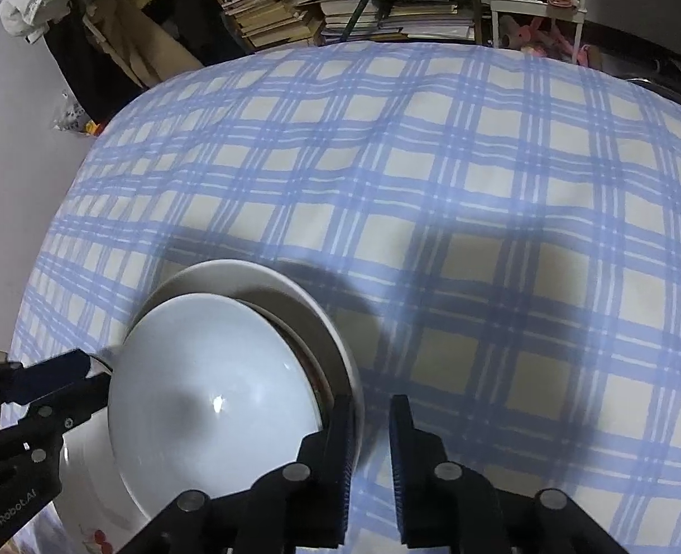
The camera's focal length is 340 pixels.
The z-distance from the camera to the spot at [254, 343] is 13.0 cm.
The camera depth at the spot at [613, 451] is 11.1 cm.
The spot at [618, 242] lies at roughly 14.4 cm from the camera.
The distance between the lens and the spot at [557, 89] is 20.0 cm.
The vector from the spot at [413, 301] to the spot at [642, 385] has a length of 13.3 cm.
The depth of the spot at [370, 309] is 18.4 cm.
The picture puts the spot at [413, 301] at a depth of 17.8 cm.
The spot at [613, 451] and the spot at [370, 309] sit about 15.0 cm from each other.
